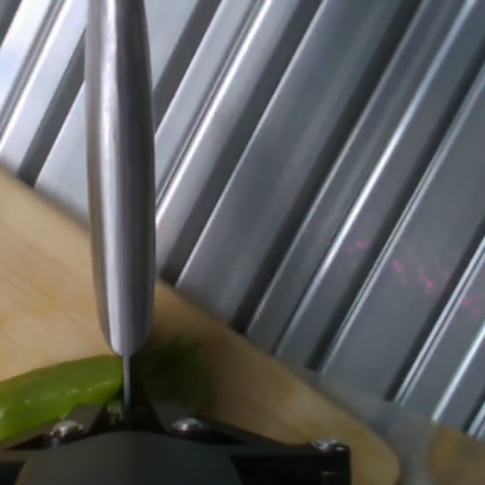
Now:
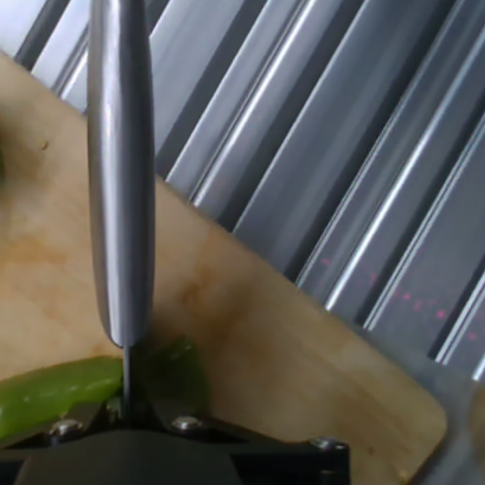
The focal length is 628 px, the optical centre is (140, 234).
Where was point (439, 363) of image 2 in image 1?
[397, 404]
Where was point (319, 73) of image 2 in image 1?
[259, 114]
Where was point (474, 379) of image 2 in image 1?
[433, 420]
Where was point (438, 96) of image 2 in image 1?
[386, 131]
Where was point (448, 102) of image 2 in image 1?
[397, 136]
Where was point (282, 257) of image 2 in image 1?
[228, 304]
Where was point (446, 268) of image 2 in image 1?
[400, 308]
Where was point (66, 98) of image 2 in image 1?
[0, 156]
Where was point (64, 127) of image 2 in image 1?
out of view
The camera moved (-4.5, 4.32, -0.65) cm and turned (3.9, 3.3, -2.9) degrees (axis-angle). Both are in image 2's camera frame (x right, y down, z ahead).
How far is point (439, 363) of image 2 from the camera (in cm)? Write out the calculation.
Match in image 1: (397, 404)
Lens distortion: small
With the camera's turn undone = (397, 404) rotated by (-3.9, -3.3, 2.9) degrees = (351, 459)
Shift in y = 459 - 363 = 96 px
Pixels from centre = 459 - 234 = 225 px
Depth = (focal length * move down - pixels from centre * move ahead) / shift = (628 * 4.32 - 225 * (-0.65)) / 96 = (2712.96 - (-146.25)) / 96 = 2859.21 / 96 = 29.8 cm
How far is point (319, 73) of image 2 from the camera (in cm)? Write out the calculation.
Match in image 1: (259, 114)
Lens distortion: small
With the camera's turn undone = (259, 114) rotated by (-3.9, -3.3, 2.9) degrees = (226, 164)
Shift in x = 226 - 319 = -93 px
Pixels from centre = 226 - 140 = 86 px
Depth = (focal length * move right - pixels from centre * move ahead) / shift = (628 * (-4.5) - 86 * (-0.65)) / (-93) = (-2826 - (-55.9)) / (-93) = -2770.1 / (-93) = 29.8 cm
